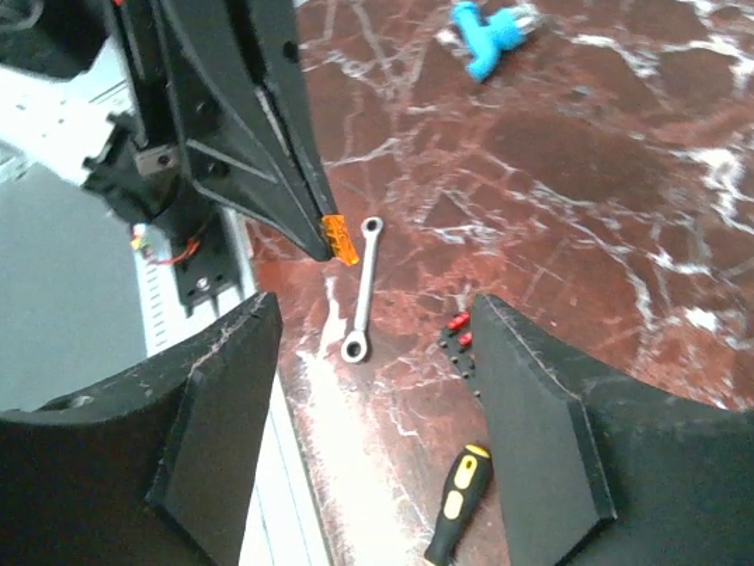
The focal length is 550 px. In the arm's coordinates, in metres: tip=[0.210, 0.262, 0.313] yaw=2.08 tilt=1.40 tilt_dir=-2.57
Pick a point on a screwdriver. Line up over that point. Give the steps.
Screwdriver: at (469, 475)
Spot straight below the gripper: (505, 454)
Offset right in the image ≈ -0.022 m
Offset up in the image ≈ -0.015 m
Image right, in the arm's axes = (cos(yaw), sin(yaw)) = (cos(2.08), sin(2.08)) = (-0.487, 0.873)
Image up, in the arm's axes = (-sin(yaw), cos(yaw)) = (-0.873, -0.487)
Move = offset right × image right + offset up × image up = -0.022 × (-0.487, 0.873) + (-0.015) × (-0.873, -0.487) = (0.024, -0.012) m
Goal = tip + move = (0.210, 0.262) + (0.024, -0.012) = (0.234, 0.250) m
Length of the move = √(0.024² + (-0.012)²) = 0.027 m
Lined up already (within 0.02 m)? 0.027 ≥ 0.02, so no
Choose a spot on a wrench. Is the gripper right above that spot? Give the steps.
Wrench: at (354, 349)
Spot straight below the gripper: (505, 454)
Offset right in the image ≈ -0.118 m
Offset up in the image ≈ 0.091 m
Image right, in the arm's axes = (cos(yaw), sin(yaw)) = (cos(2.08), sin(2.08)) = (-0.487, 0.873)
Image up, in the arm's axes = (-sin(yaw), cos(yaw)) = (-0.873, -0.487)
Move = offset right × image right + offset up × image up = -0.118 × (-0.487, 0.873) + 0.091 × (-0.873, -0.487) = (-0.022, -0.147) m
Goal = tip + move = (0.210, 0.262) + (-0.022, -0.147) = (0.188, 0.115) m
Length of the move = √((-0.022)² + (-0.147)²) = 0.149 m
Lined up (within 0.02 m)? 0.149 ≥ 0.02, so no
